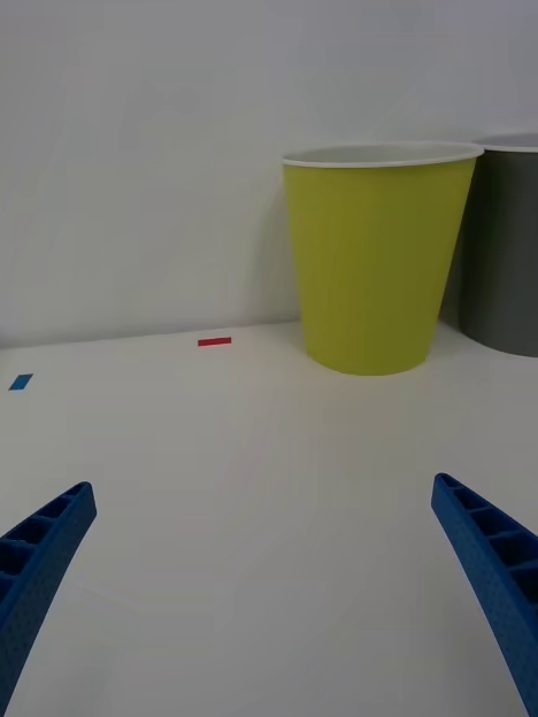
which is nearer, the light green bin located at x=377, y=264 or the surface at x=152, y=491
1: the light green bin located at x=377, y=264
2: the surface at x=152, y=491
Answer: 2
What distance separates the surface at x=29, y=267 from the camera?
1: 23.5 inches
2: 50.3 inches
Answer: 1
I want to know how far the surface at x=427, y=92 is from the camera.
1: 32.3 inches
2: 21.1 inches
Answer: 2
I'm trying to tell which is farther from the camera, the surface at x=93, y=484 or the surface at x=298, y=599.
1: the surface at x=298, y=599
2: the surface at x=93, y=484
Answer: 2
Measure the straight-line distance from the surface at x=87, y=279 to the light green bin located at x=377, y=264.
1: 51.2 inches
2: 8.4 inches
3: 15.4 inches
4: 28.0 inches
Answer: 3
